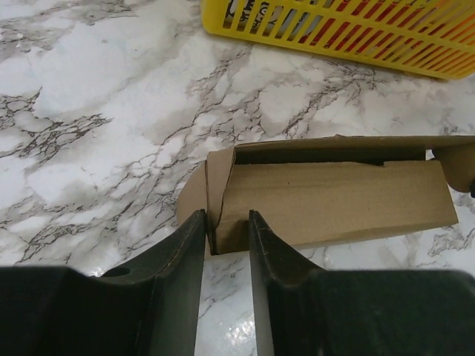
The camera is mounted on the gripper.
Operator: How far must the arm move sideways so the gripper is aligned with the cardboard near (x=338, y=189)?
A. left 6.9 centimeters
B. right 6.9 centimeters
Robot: B.
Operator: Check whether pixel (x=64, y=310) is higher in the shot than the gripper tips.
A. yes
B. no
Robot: B.
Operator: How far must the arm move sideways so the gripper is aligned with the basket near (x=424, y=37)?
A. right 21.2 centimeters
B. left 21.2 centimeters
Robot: A.
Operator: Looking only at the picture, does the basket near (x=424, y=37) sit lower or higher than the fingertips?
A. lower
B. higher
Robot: B.
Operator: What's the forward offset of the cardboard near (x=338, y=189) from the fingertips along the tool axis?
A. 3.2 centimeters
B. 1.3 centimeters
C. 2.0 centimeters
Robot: A.
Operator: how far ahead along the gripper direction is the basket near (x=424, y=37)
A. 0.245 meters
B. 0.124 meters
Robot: A.
